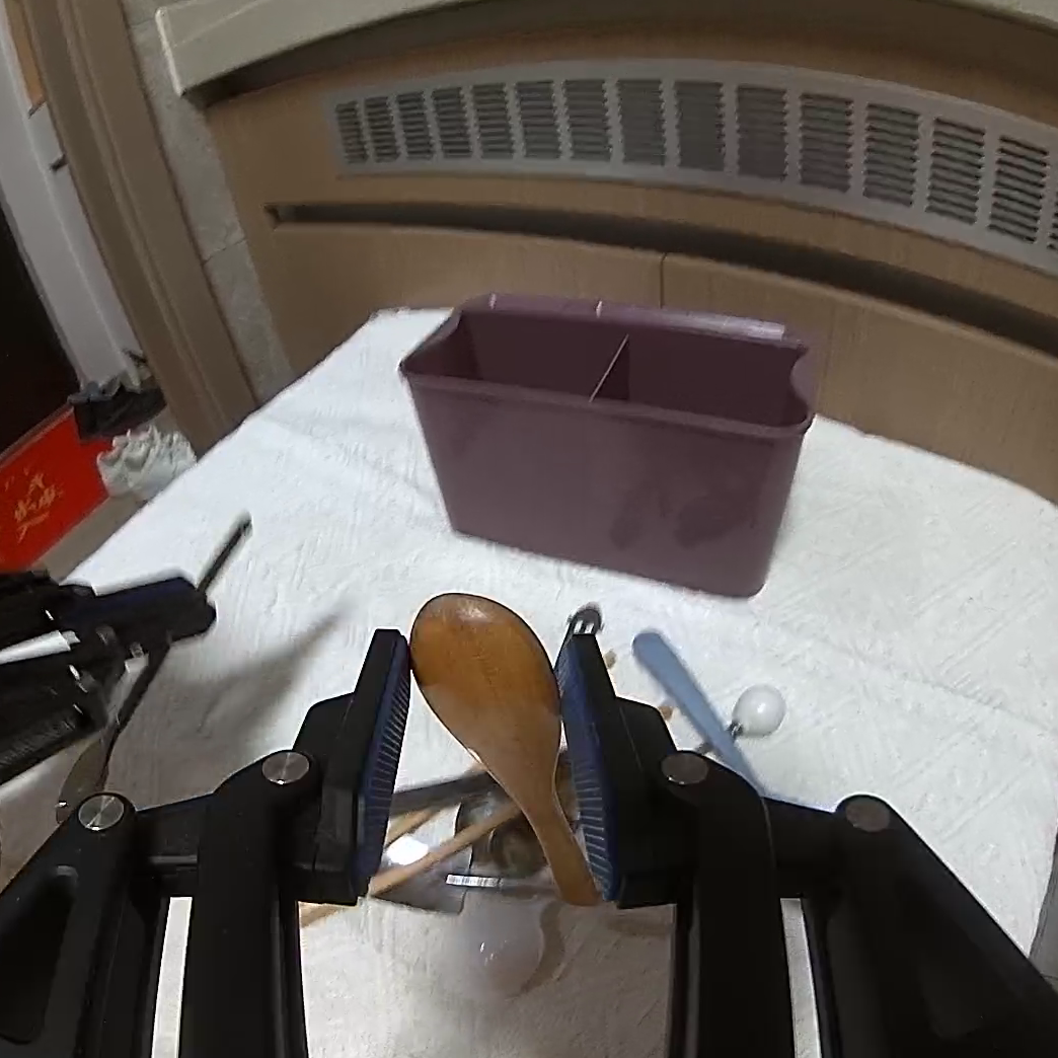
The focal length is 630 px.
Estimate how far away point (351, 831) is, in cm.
6.7
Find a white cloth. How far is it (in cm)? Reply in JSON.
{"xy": [913, 619], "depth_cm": 25.4}
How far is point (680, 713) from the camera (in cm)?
25.1
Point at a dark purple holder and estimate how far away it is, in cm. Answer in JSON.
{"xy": [637, 441], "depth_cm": 25.2}
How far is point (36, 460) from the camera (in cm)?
151.4
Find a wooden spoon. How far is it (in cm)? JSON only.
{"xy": [485, 678], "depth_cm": 12.1}
